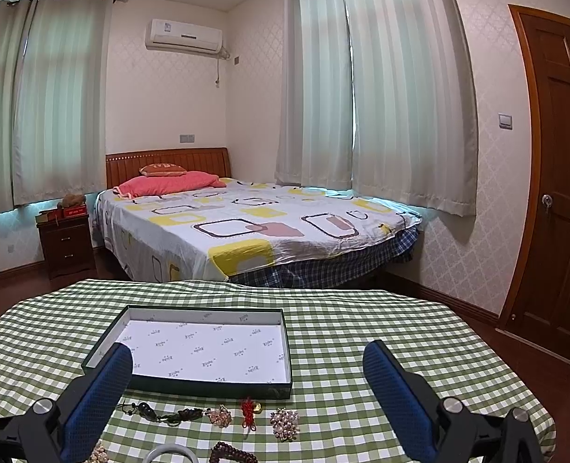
Question: Give me the direct distance from the tray at (188, 387) to the spot at (3, 242). (Unit: feet) Round it. Just the number.
Answer: 9

Question: What distance is the tray at (188, 387) from the camera at in feet? Round it. Just the number.
Answer: 1

Question: Figure out whether the spot at (116, 94) or the spot at (65, 362) is nearer the camera.
Answer: spot at (65, 362)

